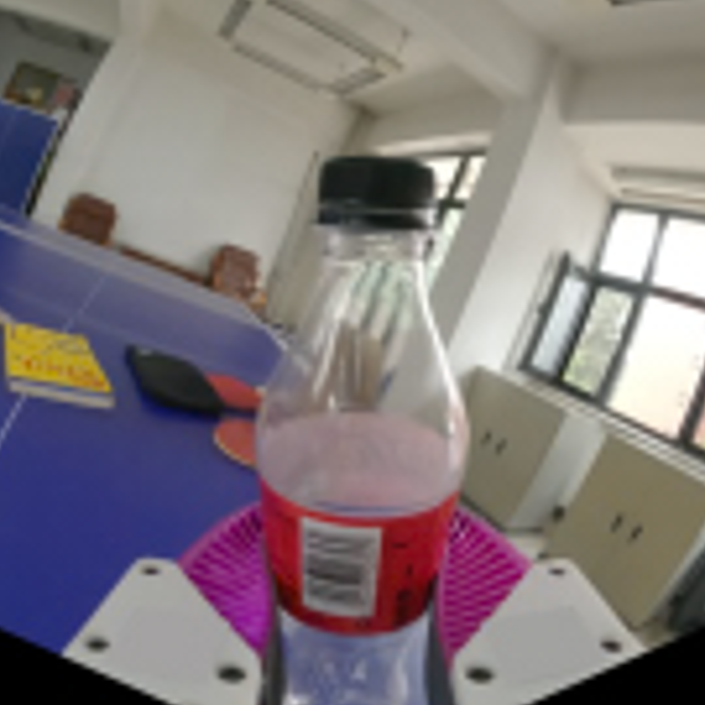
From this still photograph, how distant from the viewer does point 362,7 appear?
3473mm

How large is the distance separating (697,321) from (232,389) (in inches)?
147.09

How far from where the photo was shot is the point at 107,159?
5.11m

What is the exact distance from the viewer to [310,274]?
6.87 m

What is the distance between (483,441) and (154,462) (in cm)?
292.6

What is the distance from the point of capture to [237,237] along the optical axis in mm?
6261

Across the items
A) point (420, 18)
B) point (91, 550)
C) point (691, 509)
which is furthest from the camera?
point (420, 18)

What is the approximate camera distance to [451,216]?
4608 mm

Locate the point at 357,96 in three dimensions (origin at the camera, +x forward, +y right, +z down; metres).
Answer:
(5.946, 0.080, -3.728)

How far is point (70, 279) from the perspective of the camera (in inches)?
49.86

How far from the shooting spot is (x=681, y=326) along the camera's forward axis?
313.2cm

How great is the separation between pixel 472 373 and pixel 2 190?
5983 mm

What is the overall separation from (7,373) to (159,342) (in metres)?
0.59

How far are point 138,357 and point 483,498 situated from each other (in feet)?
9.04

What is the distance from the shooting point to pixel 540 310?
377.0 cm

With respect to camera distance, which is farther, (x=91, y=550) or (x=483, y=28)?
(x=483, y=28)

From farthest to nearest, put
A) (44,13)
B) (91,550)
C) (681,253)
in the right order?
(44,13)
(681,253)
(91,550)

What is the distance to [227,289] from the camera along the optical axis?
602.7 centimetres

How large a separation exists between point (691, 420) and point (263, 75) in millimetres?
6622

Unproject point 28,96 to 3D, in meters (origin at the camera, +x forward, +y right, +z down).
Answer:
(5.673, -5.947, -4.535)

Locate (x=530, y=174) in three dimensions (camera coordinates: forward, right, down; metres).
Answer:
(3.122, 1.365, -1.340)

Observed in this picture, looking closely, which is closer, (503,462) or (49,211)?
(503,462)

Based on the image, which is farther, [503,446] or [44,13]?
[44,13]
